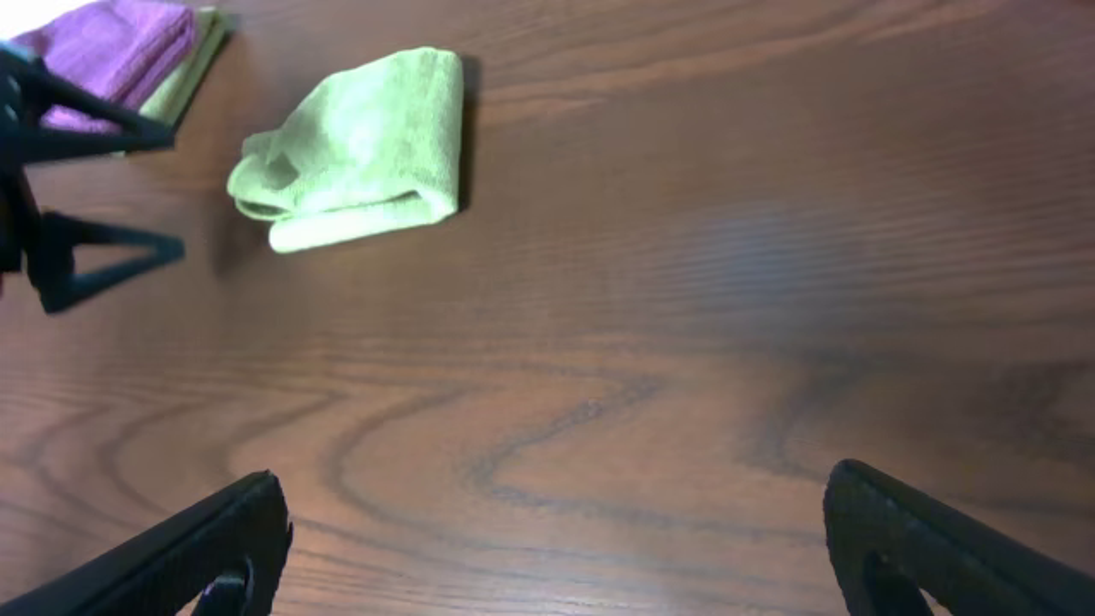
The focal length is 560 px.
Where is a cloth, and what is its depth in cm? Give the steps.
Position in the image: (348, 177)
Edges: (232, 175), (458, 129)
Size in pixels = √((458 − 232)² + (175 − 129)²) = 231 px
Physical size ≈ 15.1 cm
Distance from the camera = focal length × physical size ÷ size in pixels = 560 × 15.1 ÷ 231 = 36.6 cm
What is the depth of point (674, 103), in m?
0.322
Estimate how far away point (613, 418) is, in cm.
26.9
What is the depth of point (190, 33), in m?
0.521
